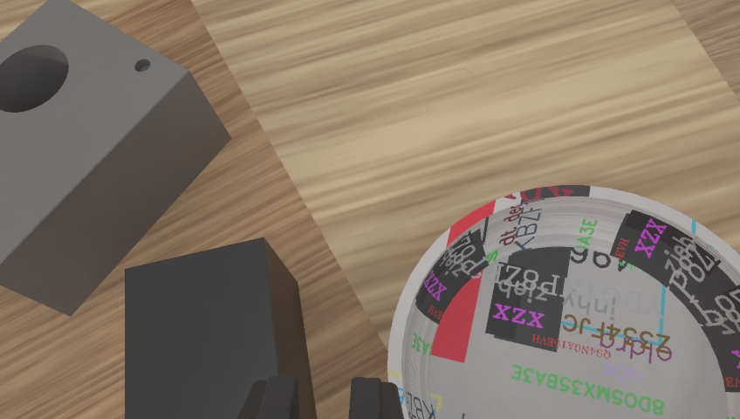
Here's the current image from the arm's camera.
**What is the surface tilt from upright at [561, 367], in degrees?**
approx. 90 deg

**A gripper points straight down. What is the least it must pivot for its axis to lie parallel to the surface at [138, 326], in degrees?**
approx. 90 deg

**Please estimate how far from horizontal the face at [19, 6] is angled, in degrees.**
approx. 0 deg

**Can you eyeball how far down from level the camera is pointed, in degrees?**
approx. 63 deg

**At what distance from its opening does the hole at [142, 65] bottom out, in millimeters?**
approx. 4mm

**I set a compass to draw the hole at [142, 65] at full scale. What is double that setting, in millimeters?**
approx. 7mm

